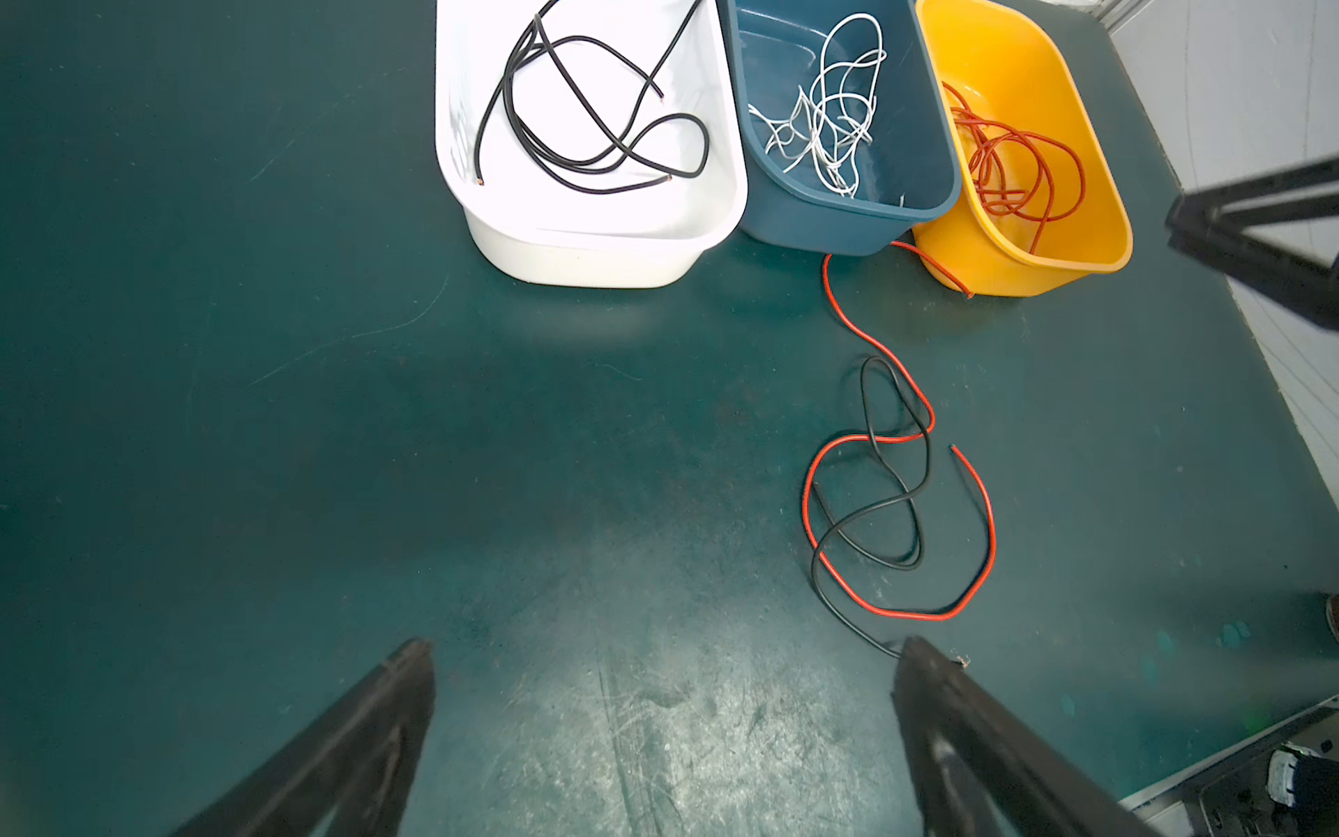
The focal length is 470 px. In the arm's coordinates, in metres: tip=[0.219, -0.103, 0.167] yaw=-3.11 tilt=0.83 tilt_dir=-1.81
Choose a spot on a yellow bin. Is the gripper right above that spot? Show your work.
Yellow bin: at (1013, 274)
Going straight down, the gripper lands at: (570, 612)
Error right in the picture ≈ 0.310 m
Error up in the picture ≈ 0.212 m
Picture right, in the arm's axes = (cos(yaw), sin(yaw)) = (cos(-3.11), sin(-3.11)) = (-1.000, -0.032)
Picture up, in the arm's axes = (-sin(yaw), cos(yaw)) = (0.032, -1.000)
Move = error right × picture right + error up × picture up = 0.310 × (-1.000, -0.032) + 0.212 × (0.032, -1.000) = (-0.303, -0.222) m
Goal = tip + move = (0.219, -0.103) + (-0.303, -0.222) = (-0.084, -0.325) m
Length of the move = √((-0.303)² + (-0.222)²) = 0.376 m
Lined up (within 0.02 m)? 0.376 ≥ 0.02, so no
